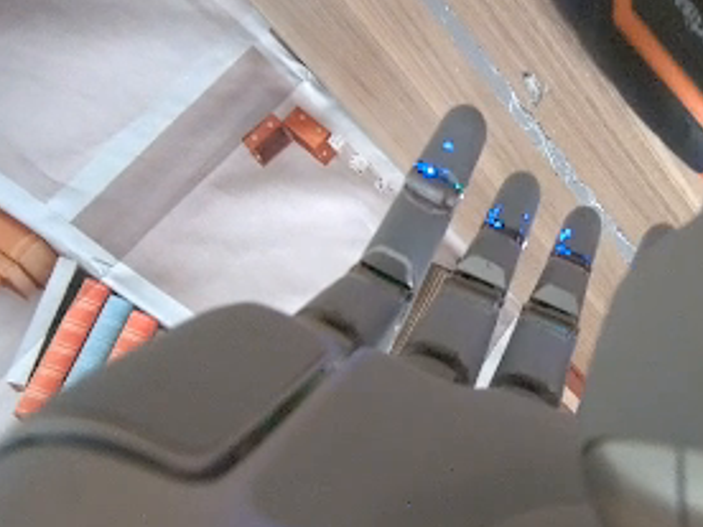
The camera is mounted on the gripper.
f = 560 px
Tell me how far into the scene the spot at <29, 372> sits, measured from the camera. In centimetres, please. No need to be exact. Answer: 48 centimetres
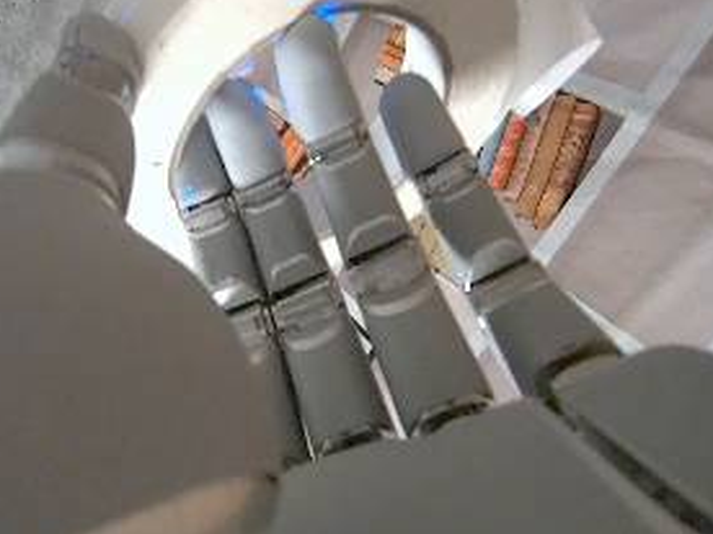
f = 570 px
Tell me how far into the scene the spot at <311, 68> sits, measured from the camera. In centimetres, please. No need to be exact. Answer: 13 centimetres
